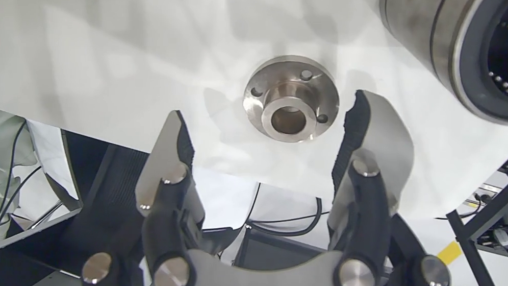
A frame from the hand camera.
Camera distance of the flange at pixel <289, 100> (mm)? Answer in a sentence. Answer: Measured from the camera, the flange at pixel <289, 100> is 124 millimetres away.
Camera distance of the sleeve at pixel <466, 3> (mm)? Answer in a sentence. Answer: Measured from the camera, the sleeve at pixel <466, 3> is 50 millimetres away.
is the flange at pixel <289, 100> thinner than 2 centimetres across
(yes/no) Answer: No
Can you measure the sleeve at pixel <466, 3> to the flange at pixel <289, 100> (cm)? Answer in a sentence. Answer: A string stretched from the sleeve at pixel <466, 3> to the flange at pixel <289, 100> would measure 8.3 centimetres.
